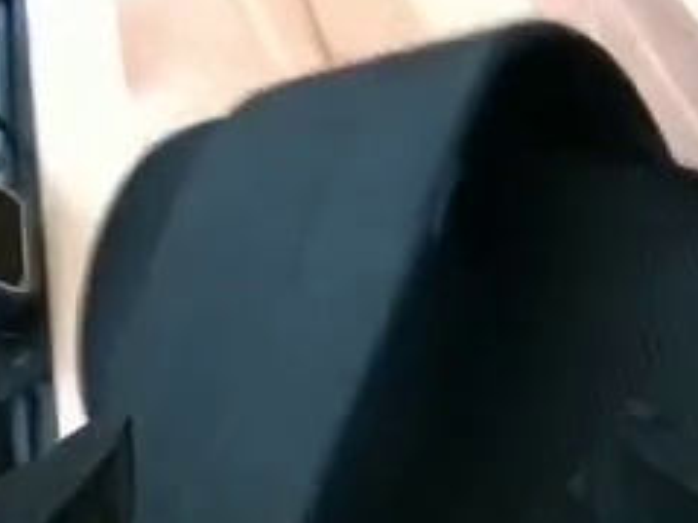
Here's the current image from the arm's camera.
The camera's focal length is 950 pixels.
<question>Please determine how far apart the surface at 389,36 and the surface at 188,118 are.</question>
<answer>69 mm</answer>
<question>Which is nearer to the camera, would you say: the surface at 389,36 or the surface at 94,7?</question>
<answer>the surface at 389,36</answer>
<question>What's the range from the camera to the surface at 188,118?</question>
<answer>274 mm</answer>
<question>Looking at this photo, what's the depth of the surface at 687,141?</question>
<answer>179 mm</answer>
